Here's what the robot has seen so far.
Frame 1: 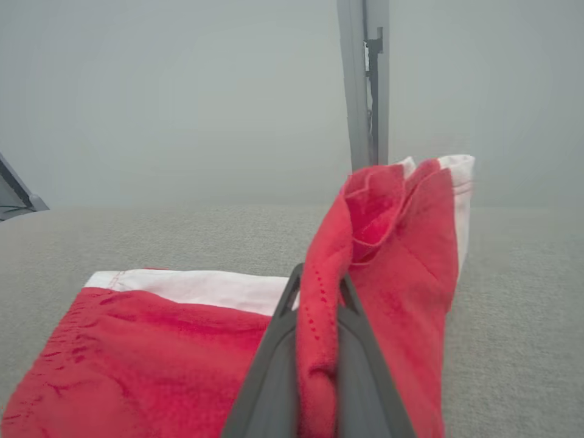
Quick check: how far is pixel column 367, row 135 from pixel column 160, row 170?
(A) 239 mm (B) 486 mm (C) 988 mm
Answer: B
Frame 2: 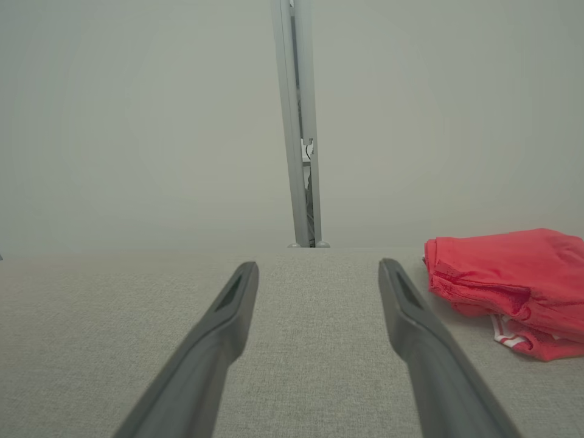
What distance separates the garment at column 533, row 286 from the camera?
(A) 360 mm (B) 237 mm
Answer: B
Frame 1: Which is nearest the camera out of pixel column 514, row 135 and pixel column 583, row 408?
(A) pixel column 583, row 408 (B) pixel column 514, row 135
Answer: A
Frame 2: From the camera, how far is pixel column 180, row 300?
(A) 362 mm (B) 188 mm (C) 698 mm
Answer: A
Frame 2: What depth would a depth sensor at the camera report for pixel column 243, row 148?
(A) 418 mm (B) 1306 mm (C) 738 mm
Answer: C
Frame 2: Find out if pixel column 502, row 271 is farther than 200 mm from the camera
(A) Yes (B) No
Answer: A
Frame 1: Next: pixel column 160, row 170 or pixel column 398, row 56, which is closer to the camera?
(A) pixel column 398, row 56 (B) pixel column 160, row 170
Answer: A
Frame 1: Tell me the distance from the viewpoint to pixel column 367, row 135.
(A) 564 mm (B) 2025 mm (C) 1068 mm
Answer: A
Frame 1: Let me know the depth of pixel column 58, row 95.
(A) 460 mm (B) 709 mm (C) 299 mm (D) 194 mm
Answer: B
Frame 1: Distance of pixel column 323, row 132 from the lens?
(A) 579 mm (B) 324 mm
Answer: A
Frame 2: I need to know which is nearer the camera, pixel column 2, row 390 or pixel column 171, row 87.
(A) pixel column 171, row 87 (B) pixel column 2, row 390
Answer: B
